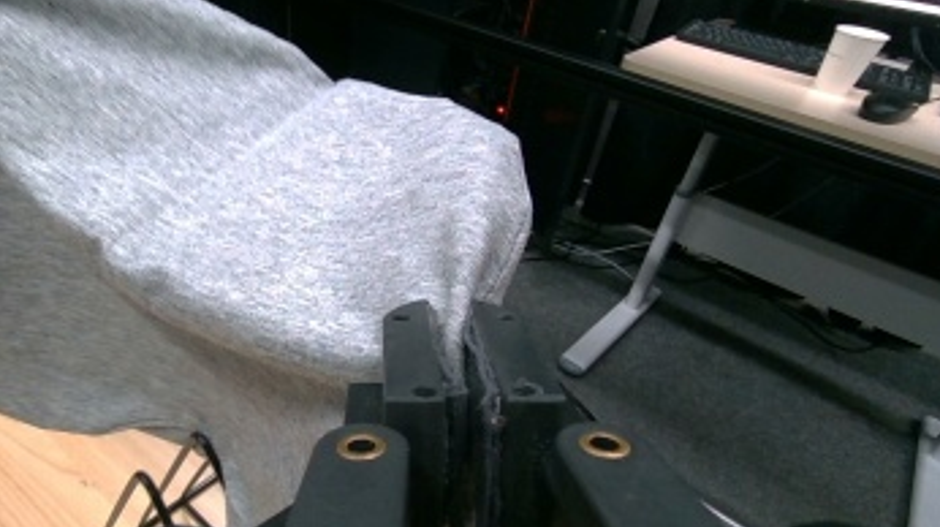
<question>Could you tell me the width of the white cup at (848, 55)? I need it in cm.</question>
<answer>6.7 cm or so.</answer>
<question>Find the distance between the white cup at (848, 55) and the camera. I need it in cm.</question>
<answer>About 96.0 cm.</answer>
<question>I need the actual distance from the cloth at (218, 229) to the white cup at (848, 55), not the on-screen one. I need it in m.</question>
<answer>About 1.185 m, straight-line.</answer>
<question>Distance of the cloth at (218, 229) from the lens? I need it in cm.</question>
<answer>It's about 16.7 cm away.</answer>
